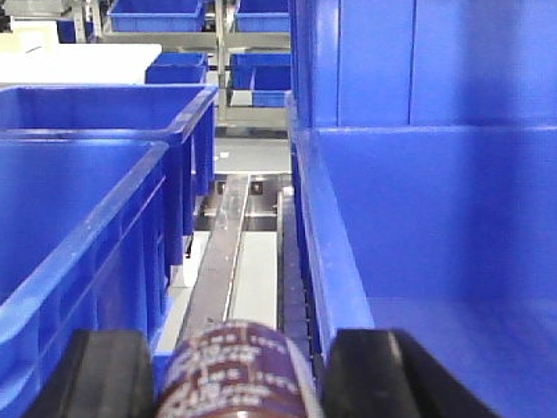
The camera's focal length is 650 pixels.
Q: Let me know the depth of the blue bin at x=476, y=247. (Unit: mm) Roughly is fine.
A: Approximately 599 millimeters.
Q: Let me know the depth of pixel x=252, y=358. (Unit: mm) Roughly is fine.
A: Approximately 108 millimeters.
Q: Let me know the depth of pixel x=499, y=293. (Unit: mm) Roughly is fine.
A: Approximately 612 millimeters.
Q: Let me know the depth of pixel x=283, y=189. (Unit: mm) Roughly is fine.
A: Approximately 1098 millimeters.
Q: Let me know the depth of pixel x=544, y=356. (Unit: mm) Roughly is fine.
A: Approximately 538 millimeters.
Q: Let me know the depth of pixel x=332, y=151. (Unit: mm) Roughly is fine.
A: Approximately 578 millimeters.
